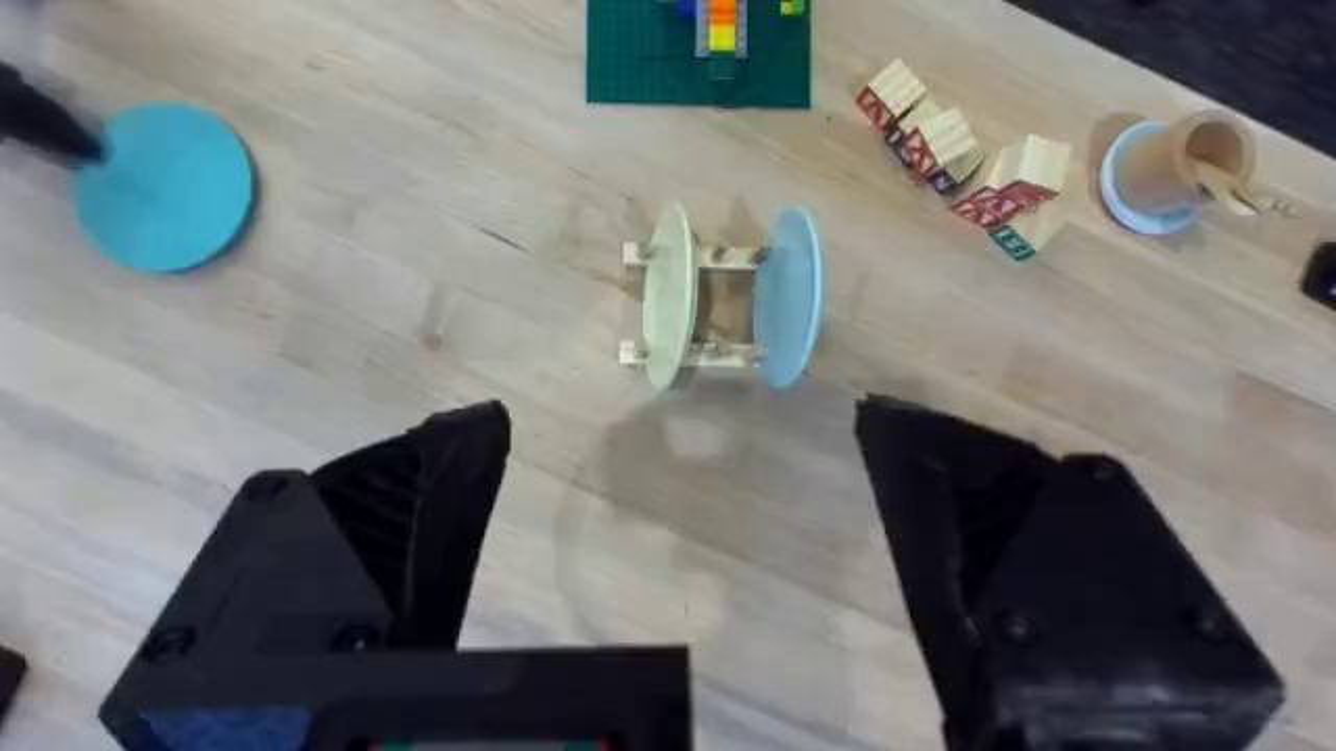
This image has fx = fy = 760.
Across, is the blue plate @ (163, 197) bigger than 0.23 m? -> No
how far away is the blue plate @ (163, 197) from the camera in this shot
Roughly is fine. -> Approx. 20 in
